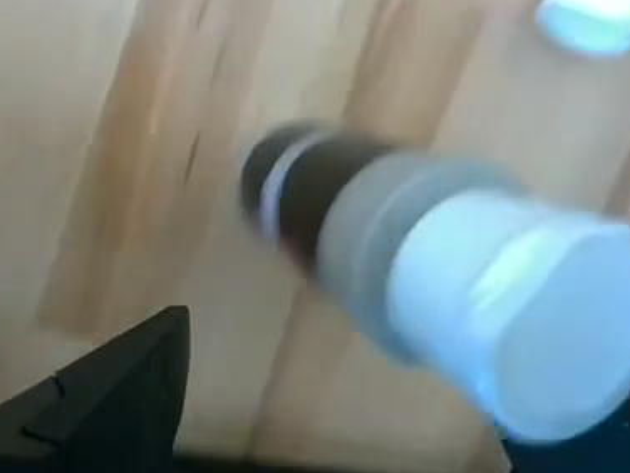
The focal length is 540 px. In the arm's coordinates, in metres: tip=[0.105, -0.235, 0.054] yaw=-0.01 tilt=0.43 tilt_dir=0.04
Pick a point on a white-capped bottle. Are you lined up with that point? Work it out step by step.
White-capped bottle: at (448, 292)
Spot straight below the gripper: (247, 253)
Error right in the image ~ -0.008 m, after correcting for the viewing angle (in raw pixels, the point is right of the landing spot)
Error up in the image ~ 0.027 m, after correcting for the viewing angle (in raw pixels, the point is below the landing spot)
Image right, in the arm's axes = (cos(yaw), sin(yaw)) = (cos(-0.01), sin(-0.01)) = (1.000, -0.010)
Image up, in the arm's axes = (-sin(yaw), cos(yaw)) = (0.010, 1.000)
Move = error right * image right + error up * image up = -0.008 * (1.000, -0.010) + 0.027 * (0.010, 1.000) = (-0.008, 0.027) m
New position = tip + move = (0.105, -0.235) + (-0.008, 0.027) = (0.097, -0.208) m
Length of the move = sqrt((-0.008)**2 + 0.027**2) = 0.028 m
Lined up (within 0.02 m)? 0.028 >= 0.02, so no
